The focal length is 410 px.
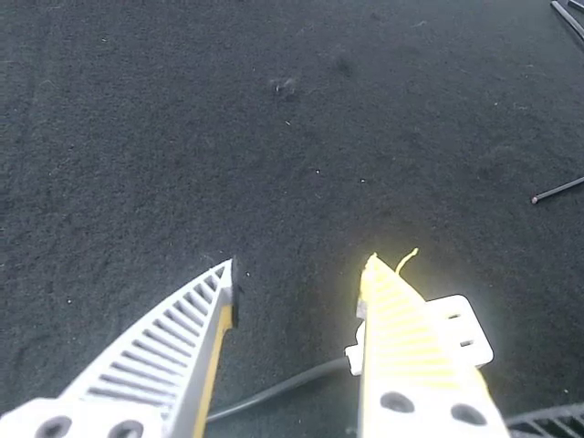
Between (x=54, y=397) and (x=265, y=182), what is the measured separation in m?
0.143

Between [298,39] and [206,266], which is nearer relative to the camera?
[206,266]

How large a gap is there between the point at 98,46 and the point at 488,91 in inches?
11.23

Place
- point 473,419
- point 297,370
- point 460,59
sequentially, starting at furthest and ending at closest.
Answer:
point 460,59 → point 297,370 → point 473,419

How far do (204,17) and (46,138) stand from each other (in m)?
0.160

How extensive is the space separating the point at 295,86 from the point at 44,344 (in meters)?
0.214

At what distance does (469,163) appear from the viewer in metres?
0.257

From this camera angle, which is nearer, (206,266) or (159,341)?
(159,341)

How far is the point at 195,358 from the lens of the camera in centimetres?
8.5

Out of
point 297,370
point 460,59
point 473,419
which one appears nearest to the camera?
point 473,419

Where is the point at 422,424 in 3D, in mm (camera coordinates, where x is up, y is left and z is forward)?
(-36, -24, 71)

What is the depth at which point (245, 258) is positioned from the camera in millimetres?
211

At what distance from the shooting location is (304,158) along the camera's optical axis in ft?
0.830

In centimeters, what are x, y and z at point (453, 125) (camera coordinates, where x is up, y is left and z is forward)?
(5.8, -11.5, 27.7)

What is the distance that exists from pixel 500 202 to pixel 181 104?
20.6 cm

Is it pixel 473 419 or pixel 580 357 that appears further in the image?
pixel 580 357

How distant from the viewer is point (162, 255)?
20.9 cm

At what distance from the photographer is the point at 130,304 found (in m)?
0.193

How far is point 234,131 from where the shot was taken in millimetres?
262

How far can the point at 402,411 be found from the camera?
7.7 centimetres

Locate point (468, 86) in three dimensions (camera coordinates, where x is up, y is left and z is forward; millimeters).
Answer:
(92, -135, 302)

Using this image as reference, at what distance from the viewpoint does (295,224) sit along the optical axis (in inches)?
8.85

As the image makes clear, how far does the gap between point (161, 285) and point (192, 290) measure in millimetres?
102
